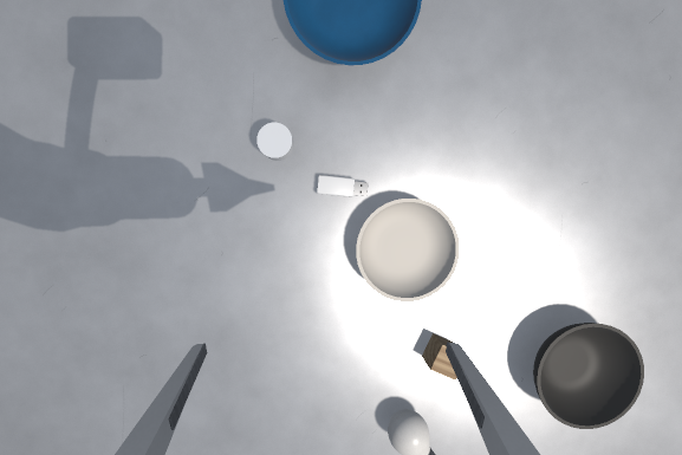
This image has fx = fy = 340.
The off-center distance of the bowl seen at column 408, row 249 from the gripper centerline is 7 cm right.
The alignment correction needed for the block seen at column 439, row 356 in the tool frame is 10 cm right and 13 cm down.
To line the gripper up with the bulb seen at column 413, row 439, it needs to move 7 cm right.
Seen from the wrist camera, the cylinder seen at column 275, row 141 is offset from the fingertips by 4 cm left.
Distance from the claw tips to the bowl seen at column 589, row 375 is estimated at 33 cm.
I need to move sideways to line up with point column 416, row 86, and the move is 8 cm right.
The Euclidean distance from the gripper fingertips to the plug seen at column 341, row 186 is 18 cm.
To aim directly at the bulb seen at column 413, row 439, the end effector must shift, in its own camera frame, down.
